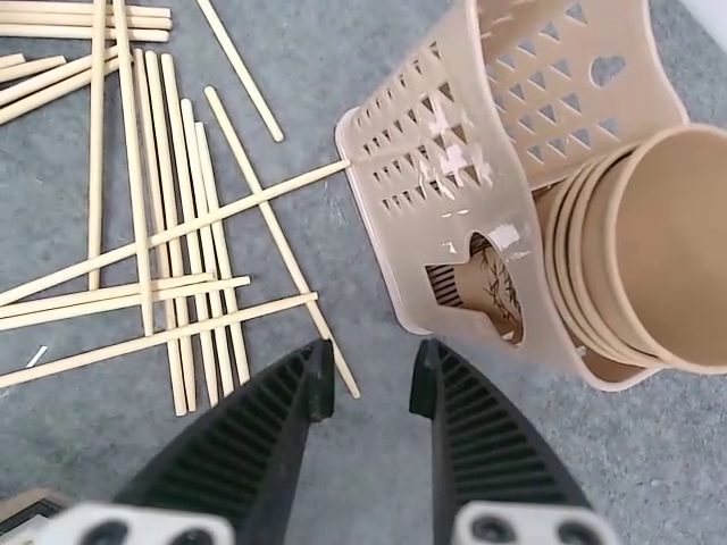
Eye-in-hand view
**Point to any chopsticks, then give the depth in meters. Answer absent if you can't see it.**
<159, 228>, 0.271m

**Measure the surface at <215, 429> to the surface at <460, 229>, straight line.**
0.143m

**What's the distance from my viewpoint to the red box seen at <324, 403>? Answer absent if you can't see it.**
absent

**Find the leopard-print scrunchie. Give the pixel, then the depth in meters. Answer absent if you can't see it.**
absent

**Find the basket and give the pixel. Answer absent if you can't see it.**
<420, 172>

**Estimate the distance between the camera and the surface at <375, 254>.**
Maybe 0.316m.

